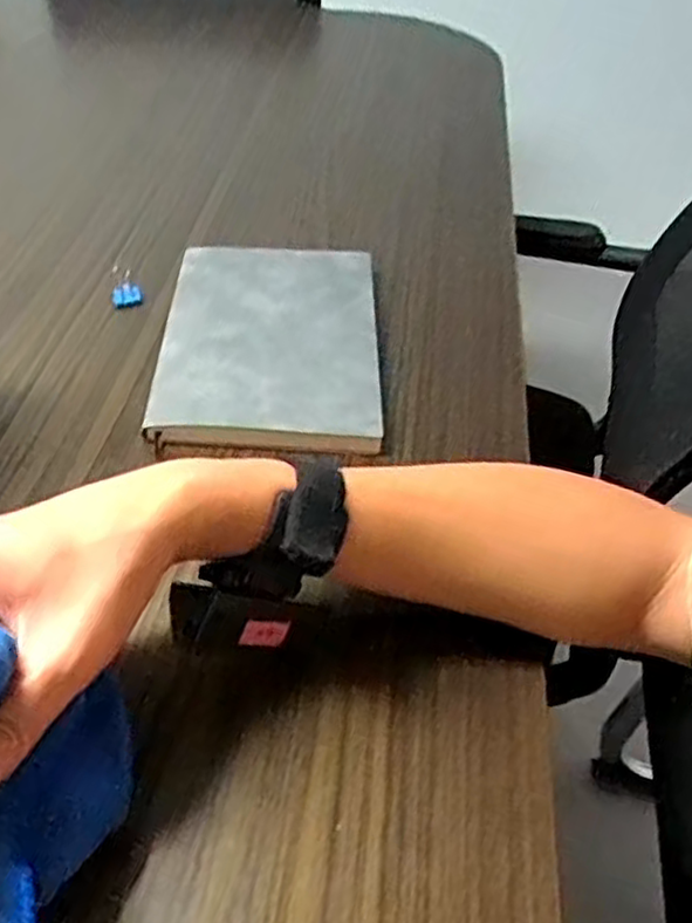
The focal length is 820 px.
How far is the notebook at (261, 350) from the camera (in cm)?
57.8
